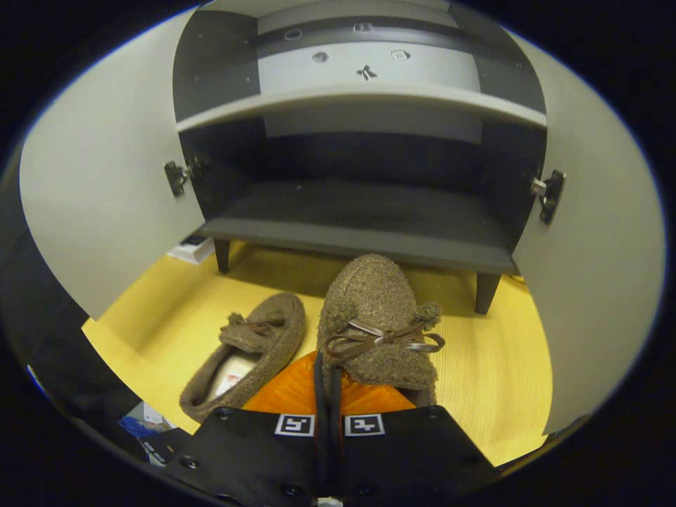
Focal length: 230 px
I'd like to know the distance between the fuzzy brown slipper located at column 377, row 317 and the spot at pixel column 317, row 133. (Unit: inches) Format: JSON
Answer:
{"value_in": 19.5}
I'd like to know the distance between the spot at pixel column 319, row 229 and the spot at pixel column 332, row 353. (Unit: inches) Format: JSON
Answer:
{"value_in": 8.2}
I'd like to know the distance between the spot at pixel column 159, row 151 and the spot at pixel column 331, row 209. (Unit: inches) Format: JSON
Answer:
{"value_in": 11.3}
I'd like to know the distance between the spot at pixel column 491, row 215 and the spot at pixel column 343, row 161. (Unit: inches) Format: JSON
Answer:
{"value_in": 13.7}
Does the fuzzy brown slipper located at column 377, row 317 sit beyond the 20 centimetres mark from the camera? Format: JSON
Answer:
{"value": false}
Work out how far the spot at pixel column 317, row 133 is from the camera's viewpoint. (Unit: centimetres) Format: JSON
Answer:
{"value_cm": 46.0}
